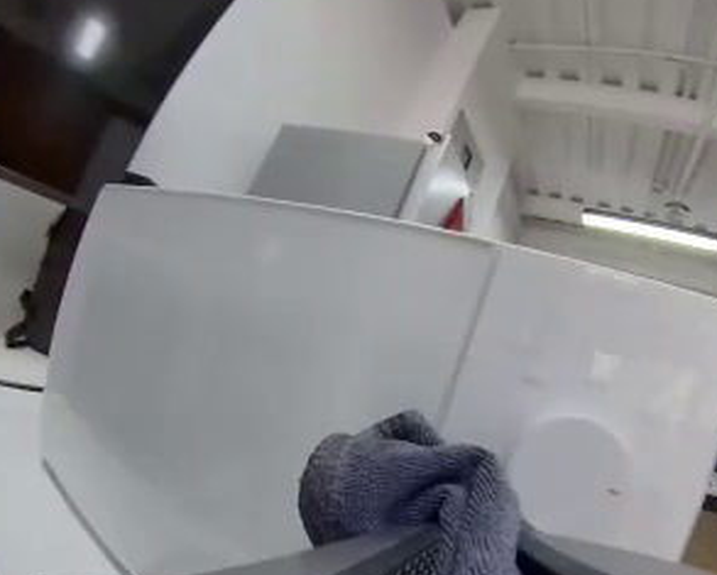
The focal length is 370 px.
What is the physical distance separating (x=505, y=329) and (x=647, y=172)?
323.8 centimetres

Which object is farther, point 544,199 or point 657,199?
point 544,199

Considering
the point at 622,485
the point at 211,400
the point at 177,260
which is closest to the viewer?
the point at 622,485

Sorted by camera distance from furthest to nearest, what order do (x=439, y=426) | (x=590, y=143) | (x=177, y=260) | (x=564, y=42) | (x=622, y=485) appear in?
(x=590, y=143), (x=564, y=42), (x=177, y=260), (x=439, y=426), (x=622, y=485)

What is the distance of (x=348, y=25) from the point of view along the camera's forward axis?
1319 millimetres

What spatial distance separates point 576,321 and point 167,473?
195mm

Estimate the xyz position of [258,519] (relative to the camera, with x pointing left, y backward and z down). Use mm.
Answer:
(47, -140, 93)

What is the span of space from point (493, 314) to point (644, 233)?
124.00 inches

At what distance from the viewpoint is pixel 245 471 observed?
14.6 cm

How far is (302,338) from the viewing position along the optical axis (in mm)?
144

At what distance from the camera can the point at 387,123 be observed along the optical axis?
1656mm

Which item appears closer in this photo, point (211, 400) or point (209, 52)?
point (211, 400)

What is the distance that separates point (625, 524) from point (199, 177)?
1.17m

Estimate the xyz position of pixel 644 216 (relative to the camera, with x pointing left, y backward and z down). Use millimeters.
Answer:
(-2653, -2811, -785)

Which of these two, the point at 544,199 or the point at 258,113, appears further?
the point at 544,199

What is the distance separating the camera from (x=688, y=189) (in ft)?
7.05

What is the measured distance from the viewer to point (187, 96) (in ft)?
3.16

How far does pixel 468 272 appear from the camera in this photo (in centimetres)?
12.3

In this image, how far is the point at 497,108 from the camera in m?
2.04

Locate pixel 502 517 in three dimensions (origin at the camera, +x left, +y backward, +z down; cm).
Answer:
(-3.7, -8.5, 6.5)

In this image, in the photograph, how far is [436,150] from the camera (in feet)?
3.03

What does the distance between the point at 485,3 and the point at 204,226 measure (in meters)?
2.38

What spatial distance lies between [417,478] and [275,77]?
1.31 m
